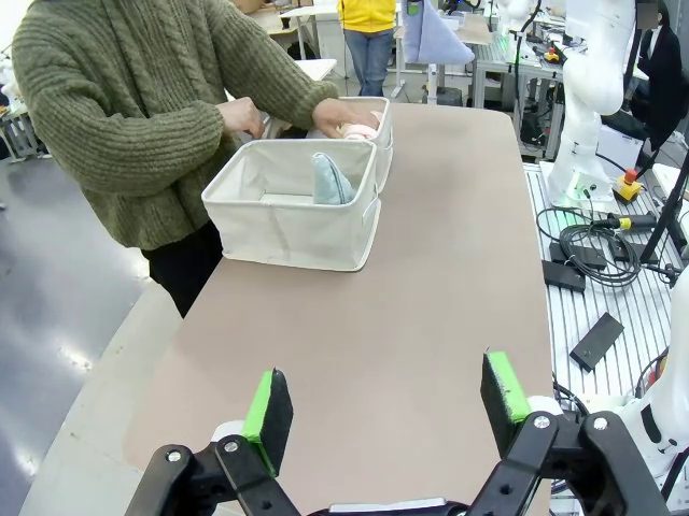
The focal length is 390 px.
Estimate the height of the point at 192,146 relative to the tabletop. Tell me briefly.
Its height is 22.5 centimeters.
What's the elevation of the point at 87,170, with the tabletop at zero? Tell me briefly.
It's 26.6 centimeters up.
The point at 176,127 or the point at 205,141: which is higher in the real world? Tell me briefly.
The point at 176,127 is higher.
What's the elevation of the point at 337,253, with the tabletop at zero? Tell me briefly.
Its height is 4.0 centimeters.
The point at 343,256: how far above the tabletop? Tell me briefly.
It's 3.4 centimeters up.
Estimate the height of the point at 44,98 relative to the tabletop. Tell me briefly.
It's 40.0 centimeters up.
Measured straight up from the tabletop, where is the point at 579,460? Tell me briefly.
It's 39.2 centimeters up.
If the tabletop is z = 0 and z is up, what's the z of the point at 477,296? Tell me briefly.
Its height is 0.0 centimeters.
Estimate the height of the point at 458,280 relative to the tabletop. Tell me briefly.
It's 0.0 centimeters up.
